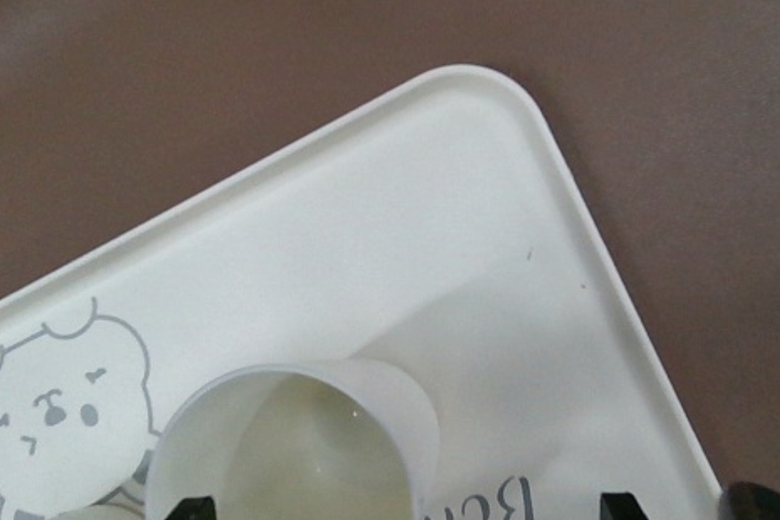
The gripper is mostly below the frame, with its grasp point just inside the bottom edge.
Q1. I'd like to know the vertical offset, gripper frame, from my fingers' line to the tray located at x=421, y=235.
A: 6.2 cm down
B: 6.2 cm up
A1. B

Q2. how far left-right is the tray located at x=421, y=235 relative to the hand
A2. 0.1 cm to the right

Q3. Euclidean distance, fingertips → the cup located at x=314, y=457?
A: 5.0 cm
B: 1.6 cm
C: 2.8 cm
D: 8.8 cm
A3. D

Q4. how much further forward from the gripper tips to the tray located at x=421, y=235
A: 14.8 cm
B: 9.1 cm
A4. B

